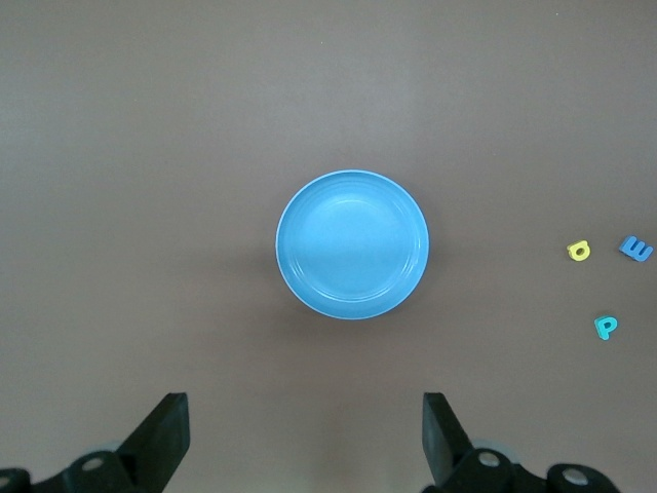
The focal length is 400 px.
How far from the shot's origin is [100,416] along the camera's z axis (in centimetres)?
59.9

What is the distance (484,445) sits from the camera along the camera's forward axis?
59.5cm

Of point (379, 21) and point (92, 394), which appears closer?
point (379, 21)

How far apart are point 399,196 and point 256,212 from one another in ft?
0.624

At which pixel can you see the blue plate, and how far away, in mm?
(351, 243), 531 mm

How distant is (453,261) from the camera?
1.772 feet

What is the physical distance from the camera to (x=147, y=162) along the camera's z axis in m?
0.522

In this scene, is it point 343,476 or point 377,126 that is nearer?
point 377,126

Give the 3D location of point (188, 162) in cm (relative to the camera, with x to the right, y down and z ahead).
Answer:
(-18.8, -11.6, 52.1)

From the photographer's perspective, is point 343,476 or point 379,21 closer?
point 379,21

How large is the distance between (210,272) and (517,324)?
17.12 inches

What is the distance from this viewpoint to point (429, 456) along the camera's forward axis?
0.147m

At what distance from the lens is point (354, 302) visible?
0.539 metres

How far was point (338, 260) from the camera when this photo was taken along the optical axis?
53.5cm

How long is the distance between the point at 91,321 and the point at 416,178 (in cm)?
49.9

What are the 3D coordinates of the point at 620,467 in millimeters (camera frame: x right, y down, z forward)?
(437, 328, 598)

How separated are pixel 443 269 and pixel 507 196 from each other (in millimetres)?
126

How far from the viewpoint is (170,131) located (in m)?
0.514
